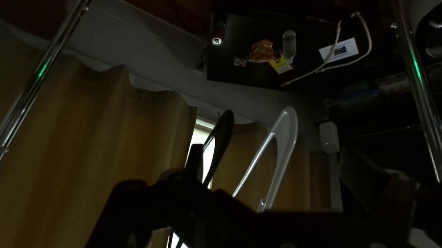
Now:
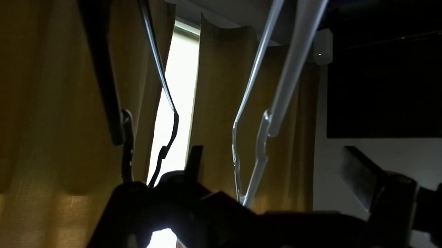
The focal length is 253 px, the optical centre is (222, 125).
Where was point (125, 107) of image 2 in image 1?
hidden
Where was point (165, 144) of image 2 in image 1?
hidden
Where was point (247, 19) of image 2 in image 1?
[257, 115]
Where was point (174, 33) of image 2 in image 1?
[195, 129]
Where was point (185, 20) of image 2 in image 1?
[205, 119]
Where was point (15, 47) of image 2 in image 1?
[68, 143]
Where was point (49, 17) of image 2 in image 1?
[98, 120]
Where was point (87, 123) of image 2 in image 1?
hidden
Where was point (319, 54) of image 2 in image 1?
[326, 144]
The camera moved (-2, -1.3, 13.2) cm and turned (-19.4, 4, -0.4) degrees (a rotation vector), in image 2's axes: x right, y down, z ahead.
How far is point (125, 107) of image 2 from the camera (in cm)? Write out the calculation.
Match in image 1: hidden, so can't triangulate
Estimated depth ≈ 107.3 cm
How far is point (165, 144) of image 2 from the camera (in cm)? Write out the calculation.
Match in image 1: hidden, so can't triangulate
Estimated depth ≈ 118.3 cm
